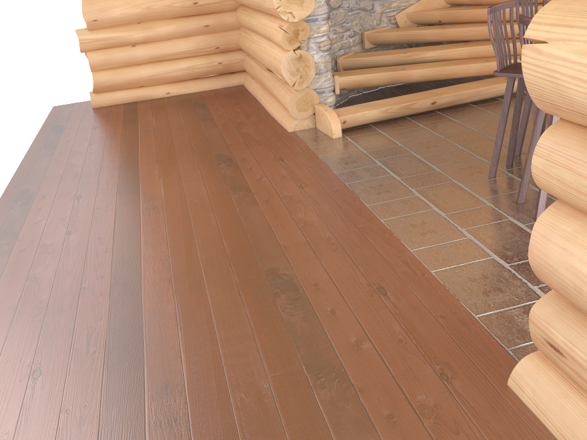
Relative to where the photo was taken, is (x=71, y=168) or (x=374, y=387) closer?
(x=374, y=387)

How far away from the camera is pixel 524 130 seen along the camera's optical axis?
5.06 meters

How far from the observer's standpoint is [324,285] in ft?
11.8

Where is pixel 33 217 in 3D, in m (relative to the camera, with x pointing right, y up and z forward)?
(-2.27, 0.03, 5.18)

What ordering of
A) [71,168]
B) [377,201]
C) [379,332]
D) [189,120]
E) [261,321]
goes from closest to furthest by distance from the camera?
[379,332]
[261,321]
[377,201]
[71,168]
[189,120]

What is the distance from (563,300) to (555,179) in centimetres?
57

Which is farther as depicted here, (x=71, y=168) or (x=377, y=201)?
(x=71, y=168)

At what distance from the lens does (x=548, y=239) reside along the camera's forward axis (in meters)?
2.25

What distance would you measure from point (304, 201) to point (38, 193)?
273cm

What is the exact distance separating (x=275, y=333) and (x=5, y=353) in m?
1.52

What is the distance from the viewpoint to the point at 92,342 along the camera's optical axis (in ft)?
10.9

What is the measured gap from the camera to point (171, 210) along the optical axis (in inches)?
195

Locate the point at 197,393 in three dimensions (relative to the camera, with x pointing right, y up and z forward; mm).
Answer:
(-460, -829, 2825)

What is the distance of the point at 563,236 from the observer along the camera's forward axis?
2.18m

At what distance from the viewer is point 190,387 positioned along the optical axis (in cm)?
288

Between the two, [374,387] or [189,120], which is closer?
[374,387]

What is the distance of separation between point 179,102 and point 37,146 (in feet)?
7.14

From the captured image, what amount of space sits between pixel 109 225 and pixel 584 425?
3732 mm

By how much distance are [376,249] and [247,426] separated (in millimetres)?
1680

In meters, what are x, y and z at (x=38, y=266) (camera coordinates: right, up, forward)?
(-1.84, -0.33, 4.28)

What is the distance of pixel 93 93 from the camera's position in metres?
8.96

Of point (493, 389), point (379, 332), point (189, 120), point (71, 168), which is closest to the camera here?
point (493, 389)

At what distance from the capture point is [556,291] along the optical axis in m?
2.31
